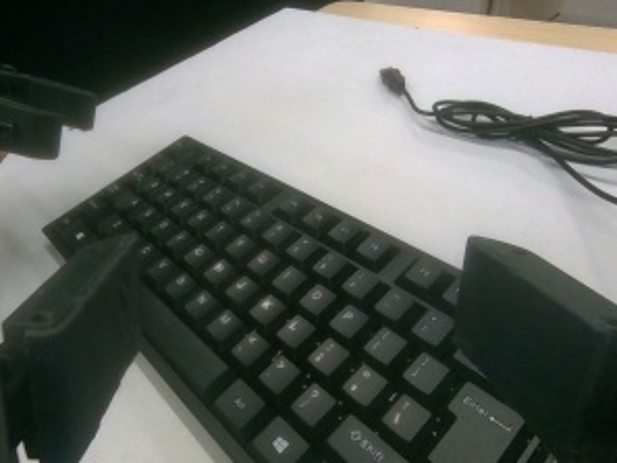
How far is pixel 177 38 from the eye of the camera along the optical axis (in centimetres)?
54.1

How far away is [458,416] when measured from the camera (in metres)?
0.166

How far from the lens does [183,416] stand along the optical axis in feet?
0.650

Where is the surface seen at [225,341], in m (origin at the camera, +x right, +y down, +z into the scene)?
(-0.038, 0.050, 0.202)

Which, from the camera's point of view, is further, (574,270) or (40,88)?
(40,88)

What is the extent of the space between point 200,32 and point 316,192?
14.71 inches

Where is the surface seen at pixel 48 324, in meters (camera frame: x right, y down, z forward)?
(-0.038, 0.014, 0.062)

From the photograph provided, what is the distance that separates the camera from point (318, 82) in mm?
421

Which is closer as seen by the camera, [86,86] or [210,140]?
[210,140]

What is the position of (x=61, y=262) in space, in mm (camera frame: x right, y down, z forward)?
(-164, 21, 283)

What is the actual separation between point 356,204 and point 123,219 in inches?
5.89

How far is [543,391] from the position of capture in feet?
0.263

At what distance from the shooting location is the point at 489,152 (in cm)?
30.9

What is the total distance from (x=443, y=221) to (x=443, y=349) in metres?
0.101

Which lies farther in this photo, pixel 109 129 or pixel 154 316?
pixel 109 129

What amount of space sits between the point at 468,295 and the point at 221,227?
178 millimetres

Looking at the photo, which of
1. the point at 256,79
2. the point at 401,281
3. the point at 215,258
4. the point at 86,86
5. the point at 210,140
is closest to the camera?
the point at 401,281

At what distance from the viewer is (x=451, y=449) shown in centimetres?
15.9

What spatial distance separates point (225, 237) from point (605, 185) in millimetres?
215

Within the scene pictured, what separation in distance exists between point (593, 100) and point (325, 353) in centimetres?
27.7

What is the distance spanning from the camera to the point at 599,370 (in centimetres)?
7.1

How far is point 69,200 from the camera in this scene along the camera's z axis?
33.5 centimetres

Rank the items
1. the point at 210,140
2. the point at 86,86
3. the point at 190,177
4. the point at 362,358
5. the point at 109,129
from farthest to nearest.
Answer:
the point at 86,86, the point at 109,129, the point at 210,140, the point at 190,177, the point at 362,358
